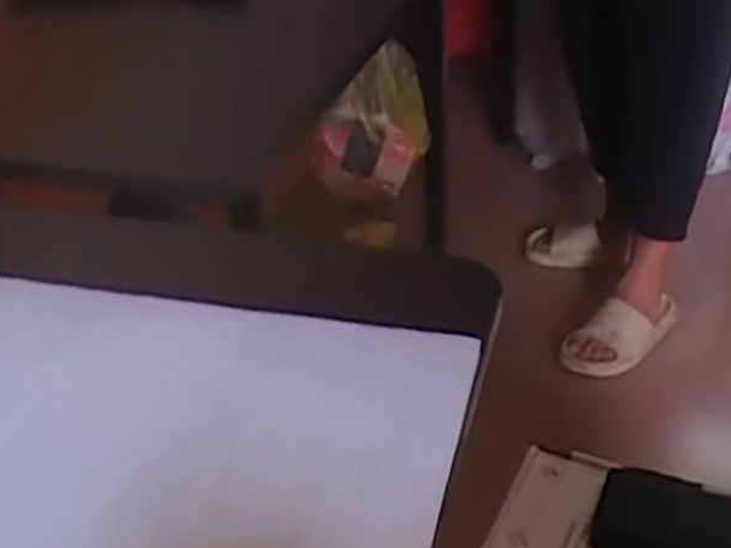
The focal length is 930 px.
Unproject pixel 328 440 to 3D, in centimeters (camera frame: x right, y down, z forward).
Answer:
(-1.6, 7.2, 40.2)

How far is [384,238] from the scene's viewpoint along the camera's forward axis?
4.671 ft

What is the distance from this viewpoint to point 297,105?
4.001 feet

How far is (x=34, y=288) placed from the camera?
500mm

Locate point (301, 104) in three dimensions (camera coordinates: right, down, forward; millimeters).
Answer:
(-83, -222, 1218)

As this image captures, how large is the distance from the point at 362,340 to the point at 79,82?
1.232 feet

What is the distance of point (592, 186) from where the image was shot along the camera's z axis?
1994mm

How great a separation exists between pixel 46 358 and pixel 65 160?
32.7 centimetres

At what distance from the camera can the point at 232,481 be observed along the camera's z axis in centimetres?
37.9

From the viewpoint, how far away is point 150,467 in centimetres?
38.8

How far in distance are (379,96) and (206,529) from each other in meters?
0.954

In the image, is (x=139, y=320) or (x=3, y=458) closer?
(x=3, y=458)

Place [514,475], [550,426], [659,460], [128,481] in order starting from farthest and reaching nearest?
1. [659,460]
2. [550,426]
3. [514,475]
4. [128,481]

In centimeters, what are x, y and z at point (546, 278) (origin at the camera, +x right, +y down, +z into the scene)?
(35.4, 0.8, 182.5)

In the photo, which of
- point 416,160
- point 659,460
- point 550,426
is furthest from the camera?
point 659,460

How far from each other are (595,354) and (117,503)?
129.1 cm

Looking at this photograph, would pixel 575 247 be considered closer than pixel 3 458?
No

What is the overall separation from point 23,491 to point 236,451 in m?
0.087

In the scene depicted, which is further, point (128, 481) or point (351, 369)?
point (351, 369)

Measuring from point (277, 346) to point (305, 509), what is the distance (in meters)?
0.094

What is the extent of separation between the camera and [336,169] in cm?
130.3

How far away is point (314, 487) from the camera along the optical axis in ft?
1.249

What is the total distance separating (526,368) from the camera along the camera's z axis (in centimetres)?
159.6
